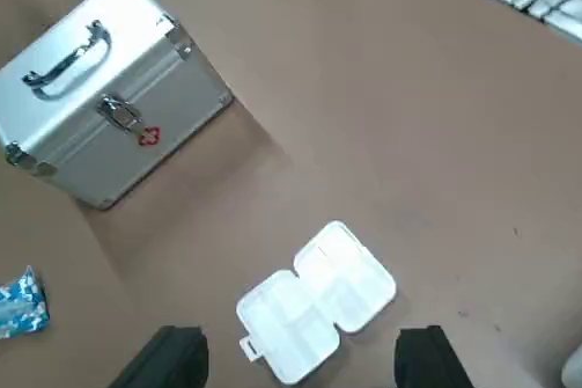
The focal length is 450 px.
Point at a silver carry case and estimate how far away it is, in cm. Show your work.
Position in the image: (102, 89)
Edges: (19, 167), (186, 31)
Span in the image = sqrt((186 - 19)^2 + (167 - 31)^2) = 215 px
Actual span: about 24.4 cm
Distance from the camera = focal length * actual span / span in the image = 450 * 24.4 / 215 = 51.1 cm
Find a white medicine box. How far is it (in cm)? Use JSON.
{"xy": [317, 301], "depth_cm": 48.0}
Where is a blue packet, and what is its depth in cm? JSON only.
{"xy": [4, 306], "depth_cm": 56.2}
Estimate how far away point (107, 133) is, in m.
0.541
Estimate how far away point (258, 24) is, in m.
0.697
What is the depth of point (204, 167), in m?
0.613
